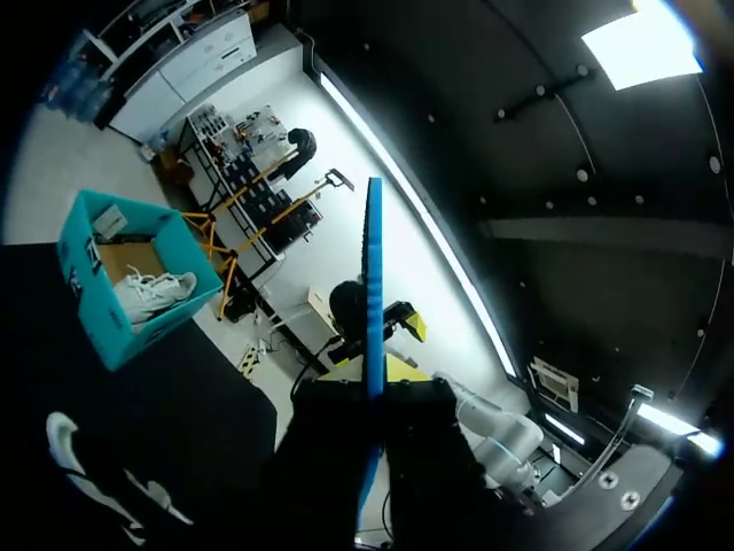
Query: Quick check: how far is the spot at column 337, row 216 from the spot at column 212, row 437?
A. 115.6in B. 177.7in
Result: A. 115.6in
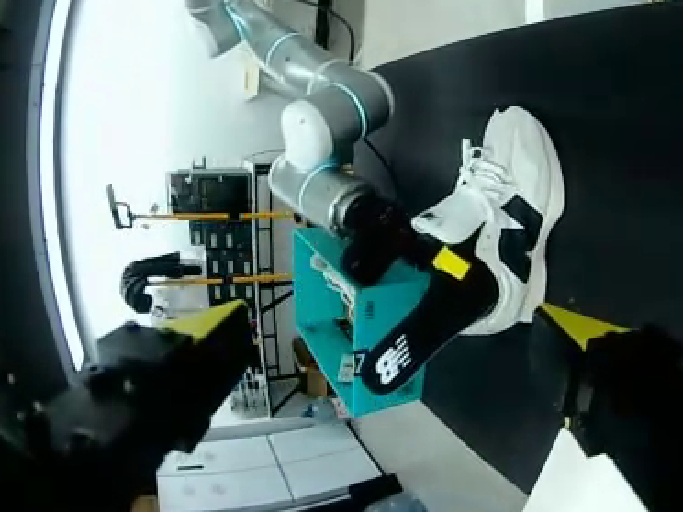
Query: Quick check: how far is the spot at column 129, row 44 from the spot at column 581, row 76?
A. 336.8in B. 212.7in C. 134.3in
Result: C. 134.3in
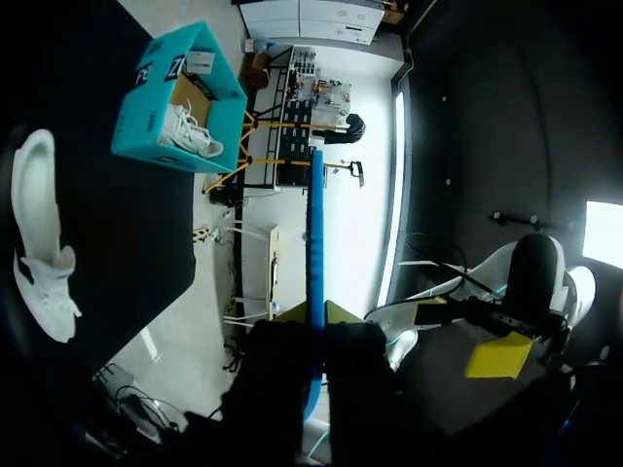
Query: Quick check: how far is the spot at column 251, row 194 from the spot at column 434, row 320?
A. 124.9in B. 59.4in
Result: A. 124.9in
